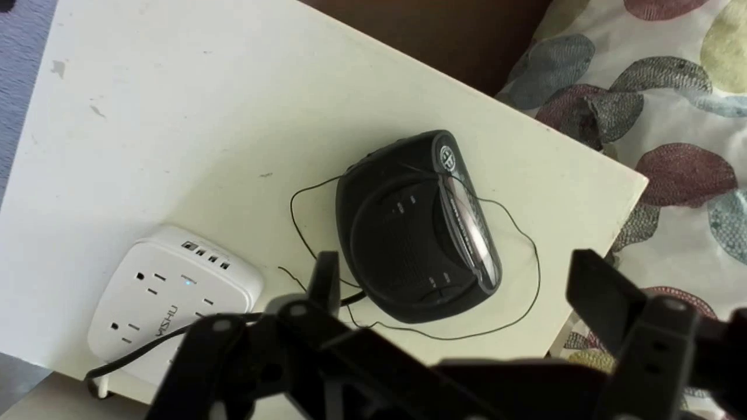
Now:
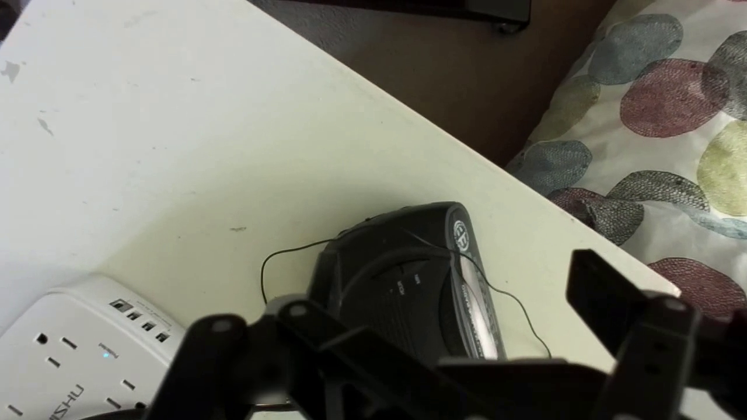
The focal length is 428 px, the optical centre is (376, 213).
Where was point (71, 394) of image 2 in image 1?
[169, 312]
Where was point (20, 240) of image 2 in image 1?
[100, 205]
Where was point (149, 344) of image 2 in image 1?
[217, 271]
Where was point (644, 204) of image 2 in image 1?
[645, 93]
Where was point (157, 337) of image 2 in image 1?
[221, 266]
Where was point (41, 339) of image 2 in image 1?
[139, 276]
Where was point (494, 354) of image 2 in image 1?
[485, 251]
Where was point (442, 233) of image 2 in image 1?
[429, 159]
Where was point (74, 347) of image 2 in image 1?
[164, 280]
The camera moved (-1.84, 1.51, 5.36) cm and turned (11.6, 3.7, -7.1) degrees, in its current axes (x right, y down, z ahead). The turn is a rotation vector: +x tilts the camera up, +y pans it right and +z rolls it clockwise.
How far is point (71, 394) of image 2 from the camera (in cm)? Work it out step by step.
In image 1: (169, 312)
Lens distortion: small
With the camera's turn undone = (169, 312) rotated by (-11.6, -3.7, 7.1) degrees = (101, 383)
Parallax in x = 101 - 71 = 30 px
Pixels from centre = 101 - 376 = -275 px
Depth = (focal length · move right - pixels from centre · move ahead) / parallax = (428 · (-1.84) - (-275) · 5.36) / 30 = (-787.52 - (-1474)) / 30 = 686.48 / 30 = 22.9 cm
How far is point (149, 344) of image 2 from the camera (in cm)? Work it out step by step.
In image 1: (217, 271)
Lens distortion: small
With the camera's turn undone = (217, 271) rotated by (-11.6, -3.7, 7.1) degrees = (164, 342)
Parallax in x = 164 - 149 = 15 px
Pixels from centre = 164 - 376 = -212 px
Depth = (focal length · move right - pixels from centre · move ahead) / parallax = (428 · (-1.84) - (-212) · 5.36) / 15 = (-787.52 - (-1136.32)) / 15 = 348.8 / 15 = 23.3 cm
